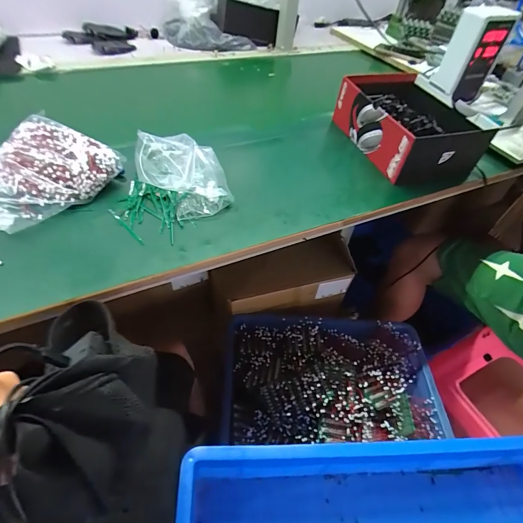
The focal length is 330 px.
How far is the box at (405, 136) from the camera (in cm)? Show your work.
Endpoints: (339, 86), (469, 173)
True span ≈ 31.0 cm
Span in the image = √((469 − 339)² + (173 − 86)²) = 156 px
Distance = focal length × true span / span in the image = 330 × 31.0 / 156 = 65.6 cm
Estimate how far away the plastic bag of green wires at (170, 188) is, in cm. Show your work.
Endpoints: (119, 201), (233, 201)
True span ≈ 17.0 cm
Span in the image = 233 − 119 = 114 px
Distance = focal length × true span / span in the image = 330 × 17.0 / 114 = 49.2 cm
